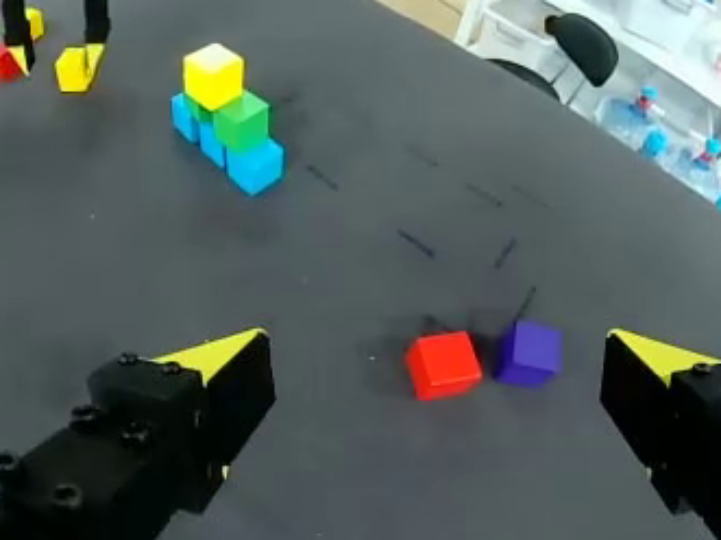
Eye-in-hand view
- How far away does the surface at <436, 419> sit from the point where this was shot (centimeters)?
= 26.0
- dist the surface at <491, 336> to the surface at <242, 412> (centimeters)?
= 22.6
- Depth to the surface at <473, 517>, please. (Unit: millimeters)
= 228
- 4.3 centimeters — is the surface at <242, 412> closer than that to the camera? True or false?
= false
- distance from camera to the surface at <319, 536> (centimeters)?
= 21.3
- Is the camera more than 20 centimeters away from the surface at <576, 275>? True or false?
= true
